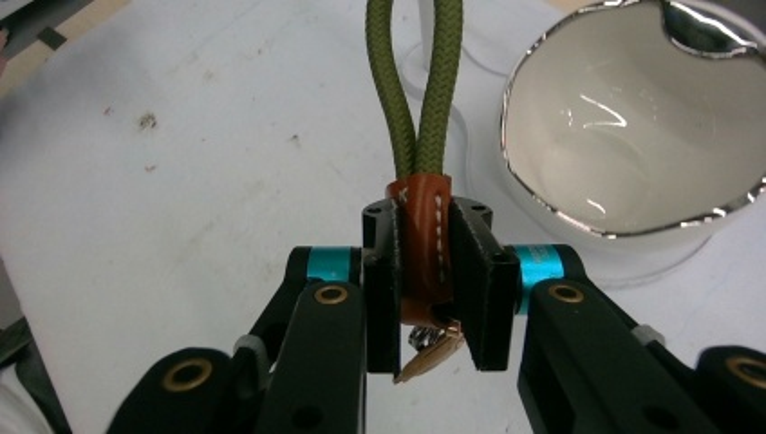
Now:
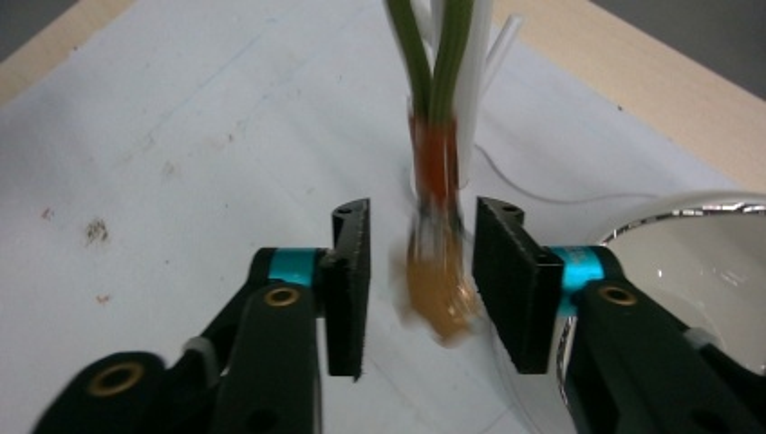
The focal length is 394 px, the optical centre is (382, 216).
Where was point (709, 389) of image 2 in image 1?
on the gripper
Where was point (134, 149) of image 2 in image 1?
[181, 63]
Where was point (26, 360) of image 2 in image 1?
[86, 214]
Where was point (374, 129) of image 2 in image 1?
hidden
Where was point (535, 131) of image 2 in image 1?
[504, 35]
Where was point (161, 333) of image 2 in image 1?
[196, 190]
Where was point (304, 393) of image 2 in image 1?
on the gripper
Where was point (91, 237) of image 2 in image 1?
[143, 126]
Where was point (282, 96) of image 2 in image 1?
[303, 21]
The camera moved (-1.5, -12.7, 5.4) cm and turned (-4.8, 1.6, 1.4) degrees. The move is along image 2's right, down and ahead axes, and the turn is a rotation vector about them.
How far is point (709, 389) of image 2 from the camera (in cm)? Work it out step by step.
Match in image 1: it moves with the camera, so can't triangulate
Depth by eye ~ 5.0 cm
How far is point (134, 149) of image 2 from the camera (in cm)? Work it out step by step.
Match in image 1: (181, 63)
Lens distortion: small
With the camera's turn undone = (181, 63) rotated by (4.8, -1.6, -1.4) degrees = (155, 26)
Shift in y = 26 - 149 = -123 px
Pixels from centre = 26 - 216 = -190 px
Depth = (focal length * move down - pixels from centre * move ahead) / shift = (394 * (-12.7) - (-190) * 5.4) / (-123) = (-5003.8 - (-1026)) / (-123) = -3977.8 / (-123) = 32.3 cm
